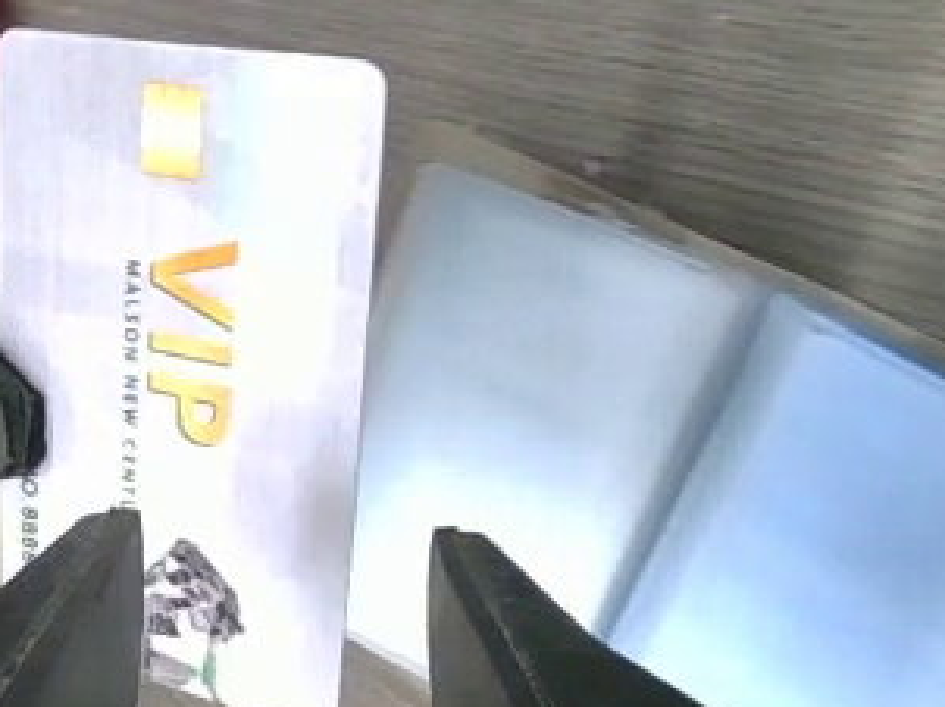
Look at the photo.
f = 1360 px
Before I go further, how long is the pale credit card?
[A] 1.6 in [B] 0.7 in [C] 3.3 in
[C]
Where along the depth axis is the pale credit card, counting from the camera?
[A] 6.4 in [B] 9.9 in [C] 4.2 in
[A]
